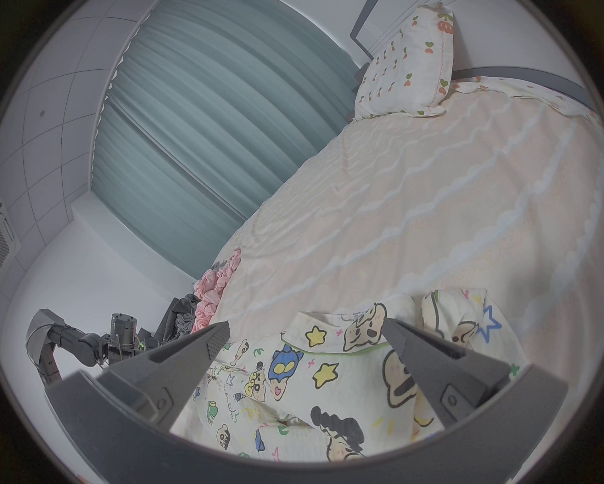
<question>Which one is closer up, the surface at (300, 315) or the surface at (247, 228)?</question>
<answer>surface at (300, 315)</answer>
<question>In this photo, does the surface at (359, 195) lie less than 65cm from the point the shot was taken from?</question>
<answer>yes</answer>
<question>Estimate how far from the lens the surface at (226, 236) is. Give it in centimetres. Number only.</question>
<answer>177.5</answer>
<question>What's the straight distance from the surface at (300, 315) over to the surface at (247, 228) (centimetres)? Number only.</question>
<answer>95.3</answer>
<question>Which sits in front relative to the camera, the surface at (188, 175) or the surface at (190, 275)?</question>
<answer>surface at (188, 175)</answer>
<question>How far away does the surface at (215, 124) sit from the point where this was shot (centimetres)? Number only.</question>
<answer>108.9</answer>
